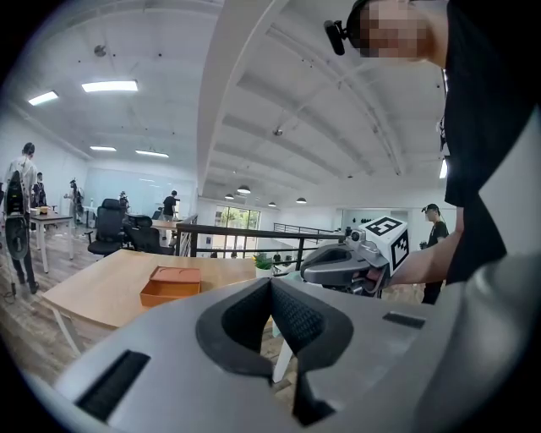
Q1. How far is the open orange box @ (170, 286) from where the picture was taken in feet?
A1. 1.5 feet

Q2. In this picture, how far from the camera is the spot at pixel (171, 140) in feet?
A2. 12.1 feet

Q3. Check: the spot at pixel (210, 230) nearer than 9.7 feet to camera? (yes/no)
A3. yes

